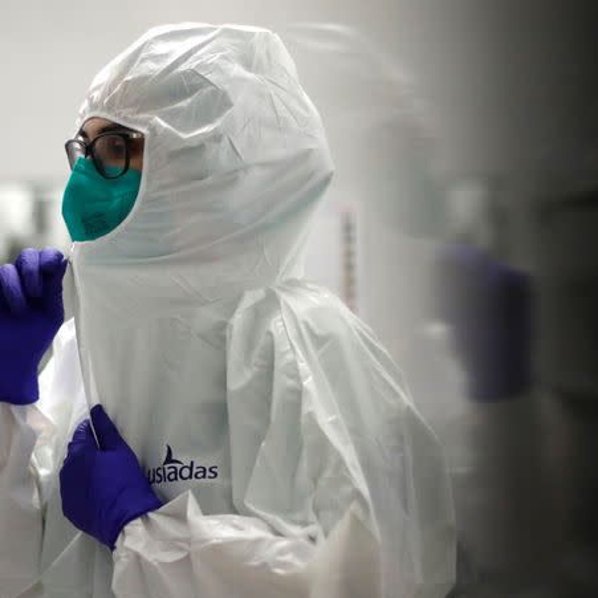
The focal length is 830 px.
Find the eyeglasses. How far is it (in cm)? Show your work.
Pixel: (105, 151)
Endpoints: (66, 153), (138, 149)
Size in pixels = √((138 - 66)² + (153 - 149)²) = 72 px
Real size ≈ 8.4 cm
Depth = focal length · real size / size in pixels = 830 · 8.4 / 72 = 96.8 cm
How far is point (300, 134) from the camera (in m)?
0.99
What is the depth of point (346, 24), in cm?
109.2
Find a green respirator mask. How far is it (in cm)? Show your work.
Pixel: (97, 200)
Endpoints: (66, 228), (137, 170)
Size in pixels = √((137 - 66)² + (228 - 170)²) = 92 px
Real size ≈ 10.6 cm
Depth = focal length · real size / size in pixels = 830 · 10.6 / 92 = 95.6 cm
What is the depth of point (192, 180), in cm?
94.8
